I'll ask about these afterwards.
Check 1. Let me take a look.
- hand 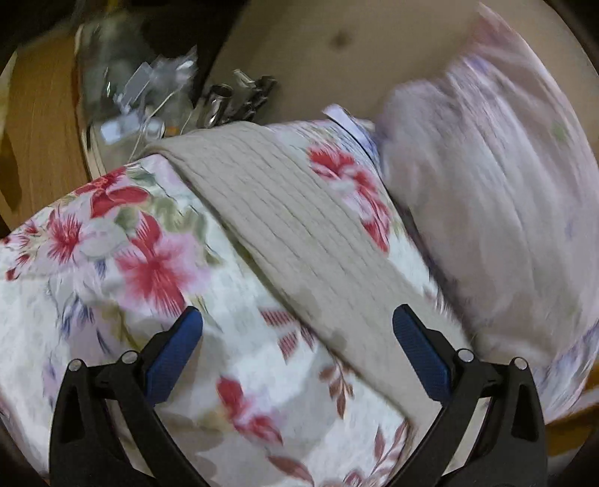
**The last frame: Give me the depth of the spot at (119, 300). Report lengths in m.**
About 0.084 meters

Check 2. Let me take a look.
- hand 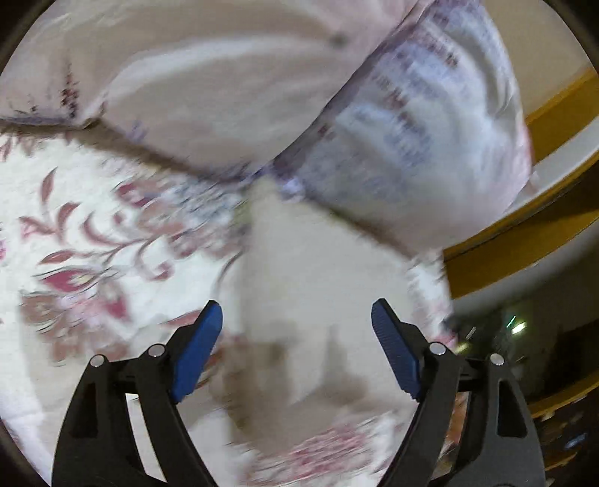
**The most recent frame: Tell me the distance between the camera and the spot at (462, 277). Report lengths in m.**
About 1.700 meters

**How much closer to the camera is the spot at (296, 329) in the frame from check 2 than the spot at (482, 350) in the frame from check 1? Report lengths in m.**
0.069 meters

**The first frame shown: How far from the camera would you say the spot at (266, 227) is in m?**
About 0.146 meters

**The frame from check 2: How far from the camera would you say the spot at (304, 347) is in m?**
About 0.212 meters

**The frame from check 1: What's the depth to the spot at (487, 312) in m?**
About 0.251 meters

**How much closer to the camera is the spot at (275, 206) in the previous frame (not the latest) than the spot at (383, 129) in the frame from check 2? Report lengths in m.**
0.043 meters

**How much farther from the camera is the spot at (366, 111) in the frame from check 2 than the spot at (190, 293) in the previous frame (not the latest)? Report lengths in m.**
0.078 meters

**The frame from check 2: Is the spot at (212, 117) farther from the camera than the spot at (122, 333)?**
Yes

